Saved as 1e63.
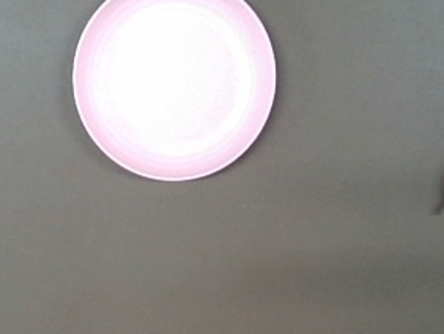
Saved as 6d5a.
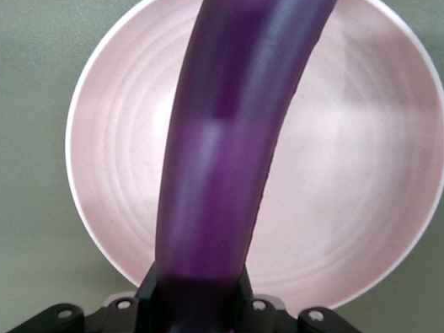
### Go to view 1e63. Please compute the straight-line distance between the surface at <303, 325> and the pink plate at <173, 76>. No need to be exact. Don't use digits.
Thirty centimetres

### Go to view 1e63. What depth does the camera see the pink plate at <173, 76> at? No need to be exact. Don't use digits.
Sixty-two centimetres

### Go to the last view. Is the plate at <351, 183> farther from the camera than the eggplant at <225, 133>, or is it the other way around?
The plate

